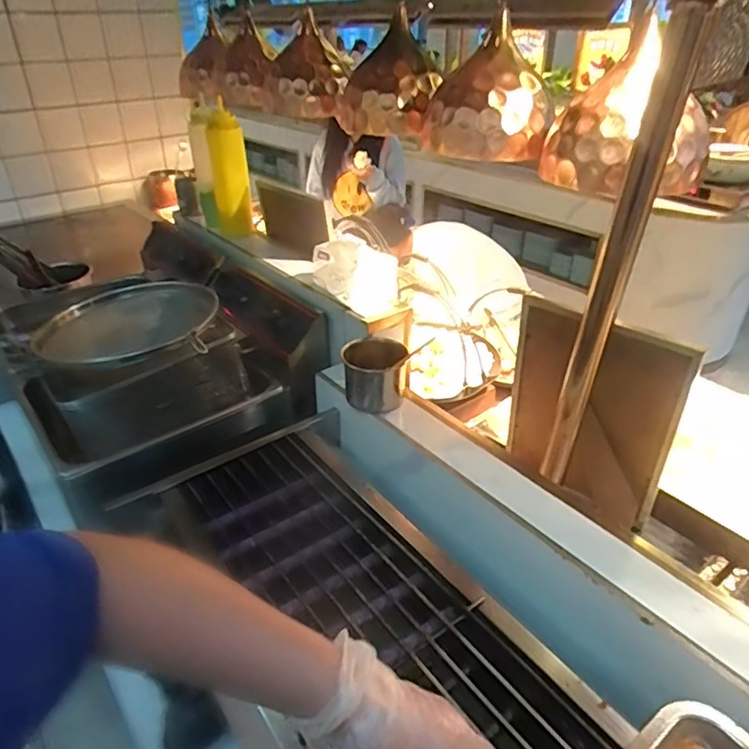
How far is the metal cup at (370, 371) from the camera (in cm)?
83.1
